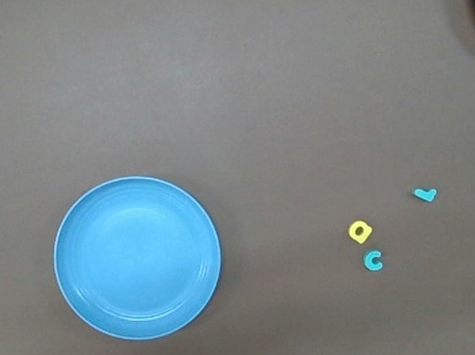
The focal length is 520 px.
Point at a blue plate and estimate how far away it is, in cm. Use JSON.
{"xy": [135, 243], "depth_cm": 62.8}
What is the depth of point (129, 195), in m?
0.62
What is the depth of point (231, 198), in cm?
63.1
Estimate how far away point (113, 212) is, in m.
0.62
